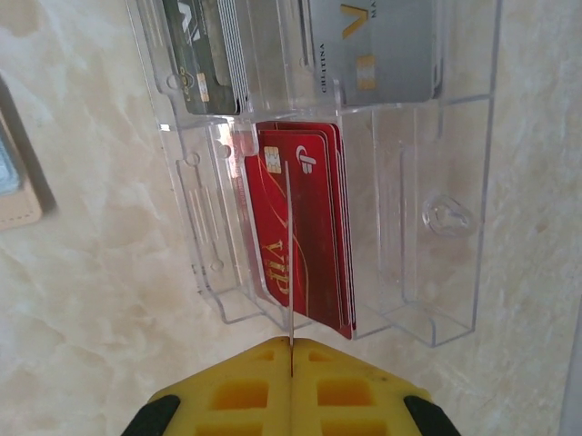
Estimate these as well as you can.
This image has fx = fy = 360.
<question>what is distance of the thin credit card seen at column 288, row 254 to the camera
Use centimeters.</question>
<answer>about 15.8 centimeters</answer>
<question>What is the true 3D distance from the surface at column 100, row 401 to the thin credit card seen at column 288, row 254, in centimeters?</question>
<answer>about 14.2 centimeters</answer>
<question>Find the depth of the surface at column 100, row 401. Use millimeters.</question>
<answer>about 198 millimeters</answer>
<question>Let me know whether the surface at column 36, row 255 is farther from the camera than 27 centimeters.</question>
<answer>no</answer>
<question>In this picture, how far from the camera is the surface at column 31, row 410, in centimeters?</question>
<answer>about 18.4 centimeters</answer>
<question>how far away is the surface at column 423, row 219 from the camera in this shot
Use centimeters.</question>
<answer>about 25.9 centimeters</answer>
